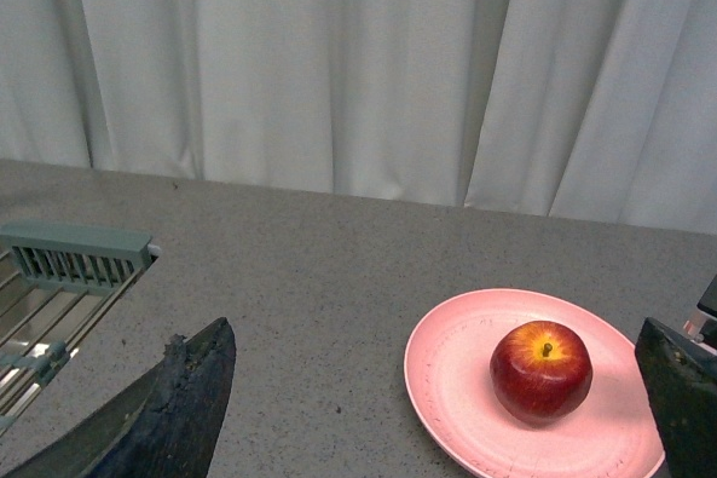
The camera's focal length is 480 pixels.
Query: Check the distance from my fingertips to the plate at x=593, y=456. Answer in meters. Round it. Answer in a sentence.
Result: The straight-line distance between the gripper tips and the plate at x=593, y=456 is 0.36m.
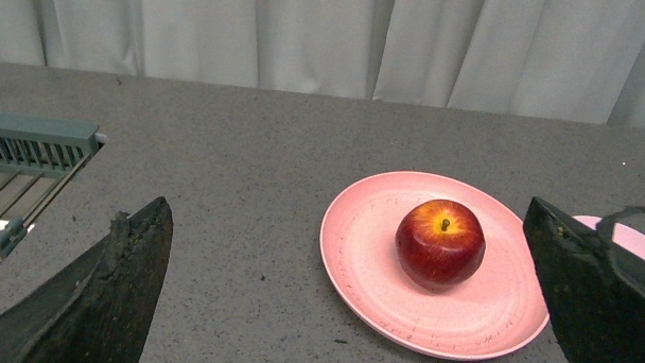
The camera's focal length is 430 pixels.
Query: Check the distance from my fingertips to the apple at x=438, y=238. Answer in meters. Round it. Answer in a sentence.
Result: The straight-line distance between the gripper tips and the apple at x=438, y=238 is 0.31m.
